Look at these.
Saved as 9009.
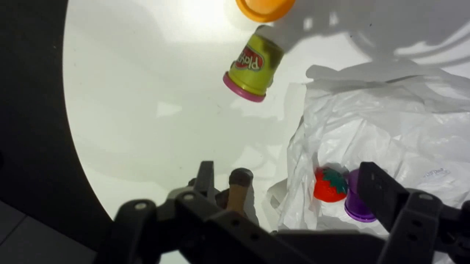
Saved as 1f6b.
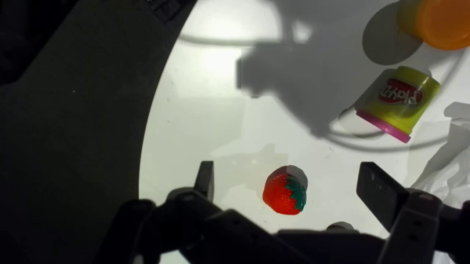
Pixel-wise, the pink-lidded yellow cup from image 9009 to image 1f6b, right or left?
right
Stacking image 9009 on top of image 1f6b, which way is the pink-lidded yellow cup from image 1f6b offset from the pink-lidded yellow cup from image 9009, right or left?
right
